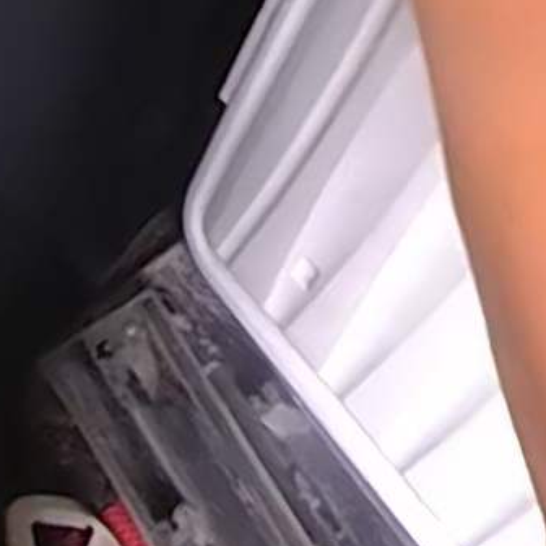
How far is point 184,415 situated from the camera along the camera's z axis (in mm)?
818

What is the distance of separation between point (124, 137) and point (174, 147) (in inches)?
1.76

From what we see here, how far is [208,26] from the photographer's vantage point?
839 millimetres

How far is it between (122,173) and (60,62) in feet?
0.357

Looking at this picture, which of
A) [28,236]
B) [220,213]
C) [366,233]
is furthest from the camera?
[28,236]

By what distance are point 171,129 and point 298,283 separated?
20.5cm

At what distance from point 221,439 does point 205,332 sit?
0.407ft

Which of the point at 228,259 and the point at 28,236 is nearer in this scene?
the point at 228,259

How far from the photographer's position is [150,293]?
2.826 ft

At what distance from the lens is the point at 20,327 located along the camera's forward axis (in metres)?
0.913

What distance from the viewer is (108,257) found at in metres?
0.917

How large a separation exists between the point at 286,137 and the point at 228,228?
9.5 centimetres

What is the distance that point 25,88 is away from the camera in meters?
0.832

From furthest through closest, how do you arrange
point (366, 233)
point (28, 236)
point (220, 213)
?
point (28, 236), point (220, 213), point (366, 233)

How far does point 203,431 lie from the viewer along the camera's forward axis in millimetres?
788

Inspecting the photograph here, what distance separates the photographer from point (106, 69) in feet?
2.758

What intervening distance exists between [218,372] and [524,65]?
674 mm

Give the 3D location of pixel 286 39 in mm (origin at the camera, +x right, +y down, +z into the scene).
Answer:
(10, -167, 723)

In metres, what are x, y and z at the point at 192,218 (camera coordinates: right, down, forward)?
(-0.065, -0.044, 0.818)

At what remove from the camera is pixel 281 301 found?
777mm

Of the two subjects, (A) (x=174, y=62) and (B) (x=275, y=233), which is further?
(A) (x=174, y=62)

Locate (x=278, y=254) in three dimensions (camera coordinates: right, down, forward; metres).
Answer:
(0.005, -0.014, 0.769)

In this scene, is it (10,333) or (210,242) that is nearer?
(210,242)
